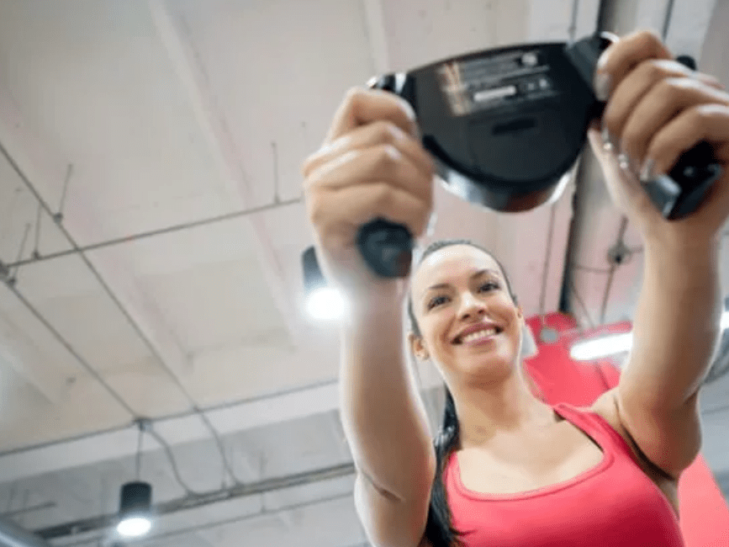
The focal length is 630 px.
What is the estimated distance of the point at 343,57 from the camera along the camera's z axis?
340 cm

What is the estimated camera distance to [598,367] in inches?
168

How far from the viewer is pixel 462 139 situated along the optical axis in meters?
0.61

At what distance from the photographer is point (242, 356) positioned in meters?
5.32

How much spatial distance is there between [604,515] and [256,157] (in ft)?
11.0

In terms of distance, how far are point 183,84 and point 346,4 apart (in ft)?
3.09

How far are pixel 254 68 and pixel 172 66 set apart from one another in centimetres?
43

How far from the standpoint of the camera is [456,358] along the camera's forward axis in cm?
96

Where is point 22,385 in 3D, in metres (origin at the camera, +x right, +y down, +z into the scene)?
(-3.12, 1.02, 5.61)

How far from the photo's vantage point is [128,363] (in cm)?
539

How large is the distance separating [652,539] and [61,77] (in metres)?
3.48

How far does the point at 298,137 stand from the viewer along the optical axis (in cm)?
374

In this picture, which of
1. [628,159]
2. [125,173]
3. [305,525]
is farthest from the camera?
[305,525]

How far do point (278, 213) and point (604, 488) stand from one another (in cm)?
355

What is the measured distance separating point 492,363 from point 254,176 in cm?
317

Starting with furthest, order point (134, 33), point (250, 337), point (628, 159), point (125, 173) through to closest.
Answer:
1. point (250, 337)
2. point (125, 173)
3. point (134, 33)
4. point (628, 159)

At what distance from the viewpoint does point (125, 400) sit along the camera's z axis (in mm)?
5312

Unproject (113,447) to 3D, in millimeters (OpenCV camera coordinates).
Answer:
(-2249, 1558, 5544)

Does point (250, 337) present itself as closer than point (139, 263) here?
No

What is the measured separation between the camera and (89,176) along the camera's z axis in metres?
3.80

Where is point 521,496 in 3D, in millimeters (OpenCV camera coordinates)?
(193, 274, 775)

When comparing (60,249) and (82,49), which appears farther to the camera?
(60,249)

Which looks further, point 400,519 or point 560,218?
point 560,218
